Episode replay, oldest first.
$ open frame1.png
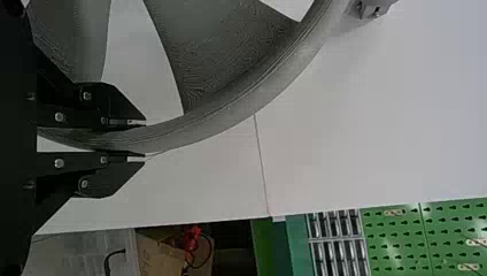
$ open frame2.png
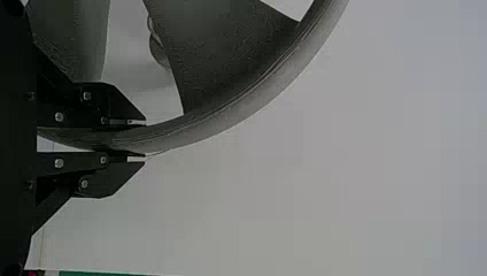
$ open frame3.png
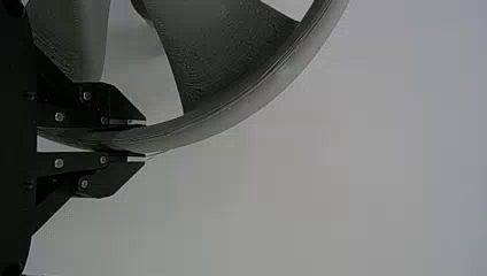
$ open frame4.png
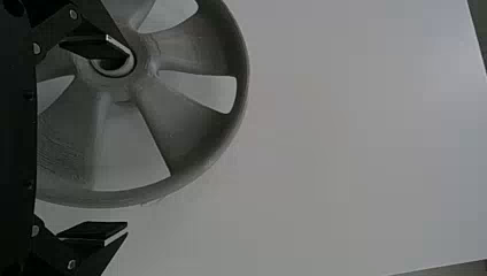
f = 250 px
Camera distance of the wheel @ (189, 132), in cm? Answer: 27
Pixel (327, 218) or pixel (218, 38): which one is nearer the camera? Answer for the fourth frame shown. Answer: pixel (218, 38)
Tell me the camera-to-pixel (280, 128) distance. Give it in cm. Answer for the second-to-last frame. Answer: 26
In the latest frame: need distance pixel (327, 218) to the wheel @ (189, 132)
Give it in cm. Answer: 23
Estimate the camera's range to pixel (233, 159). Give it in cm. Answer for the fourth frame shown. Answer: 35
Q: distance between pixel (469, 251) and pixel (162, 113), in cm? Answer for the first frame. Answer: 133
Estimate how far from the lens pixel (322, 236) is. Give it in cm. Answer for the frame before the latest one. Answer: 25
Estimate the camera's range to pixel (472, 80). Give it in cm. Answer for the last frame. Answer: 43
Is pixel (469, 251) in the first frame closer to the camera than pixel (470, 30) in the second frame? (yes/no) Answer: no
